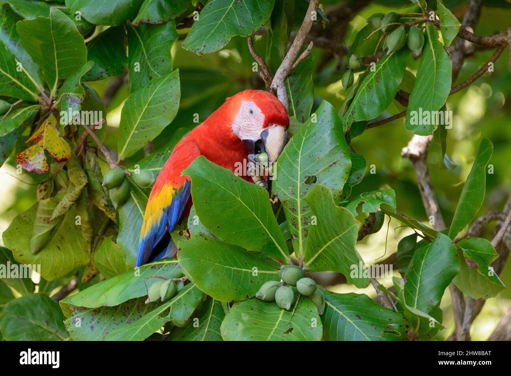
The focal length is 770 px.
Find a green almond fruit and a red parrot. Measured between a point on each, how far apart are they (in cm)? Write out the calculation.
Green almond fruit: pixel (119, 194), depth: about 135.0 cm
Red parrot: pixel (220, 148), depth: about 147.9 cm
Difference in the image plane: about 19.0 cm
Depth difference = 147.9 - 135.0 = 12.9 cm
Total distance = sqrt(difference in the image plane^2 + depth difference^2) = sqrt(19.0^2 + 12.9^2) = 23.0 cm
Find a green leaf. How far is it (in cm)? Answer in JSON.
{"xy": [307, 163], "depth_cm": 113.2}
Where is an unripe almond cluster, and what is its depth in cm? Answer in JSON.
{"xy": [388, 41], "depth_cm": 124.7}
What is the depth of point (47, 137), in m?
1.340
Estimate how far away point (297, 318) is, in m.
1.049
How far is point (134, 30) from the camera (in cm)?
143.4
